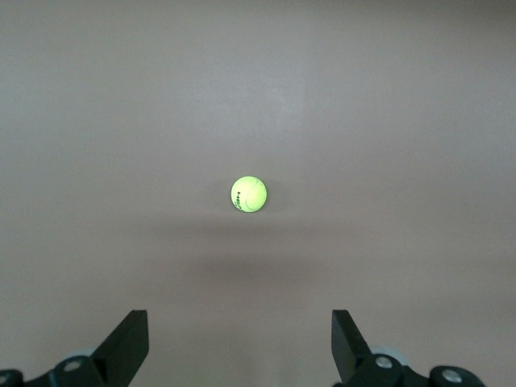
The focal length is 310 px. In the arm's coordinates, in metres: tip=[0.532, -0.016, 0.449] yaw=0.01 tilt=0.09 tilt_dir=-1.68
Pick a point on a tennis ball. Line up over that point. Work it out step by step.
Tennis ball: pixel (247, 191)
Where the gripper would land: (257, 192)
Offset right in the picture ≈ -0.016 m
Offset up in the picture ≈ 0.002 m
Picture right, in the arm's axes = (cos(yaw), sin(yaw)) = (cos(0.01), sin(0.01)) = (1.000, 0.010)
Picture up, in the arm's axes = (-sin(yaw), cos(yaw)) = (-0.010, 1.000)
Move = offset right × picture right + offset up × picture up = -0.016 × (1.000, 0.010) + 0.002 × (-0.010, 1.000) = (-0.016, 0.002) m
New position = tip + move = (0.532, -0.016) + (-0.016, 0.002) = (0.516, -0.014) m
Length of the move = √((-0.016)² + 0.002²) = 0.016 m
Lined up already (within 0.02 m)? 0.016 < 0.02, so yes
